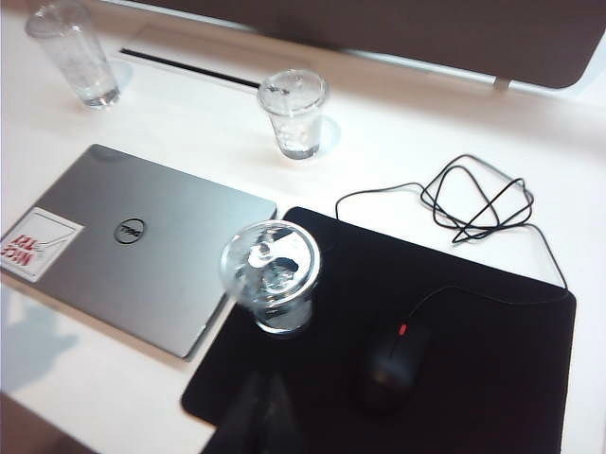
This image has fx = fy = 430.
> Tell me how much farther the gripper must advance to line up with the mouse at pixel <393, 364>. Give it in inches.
9.3 inches
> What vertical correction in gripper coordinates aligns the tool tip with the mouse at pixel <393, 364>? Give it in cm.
down 26.4 centimeters
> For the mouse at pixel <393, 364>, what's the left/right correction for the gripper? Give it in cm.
right 8.9 centimeters
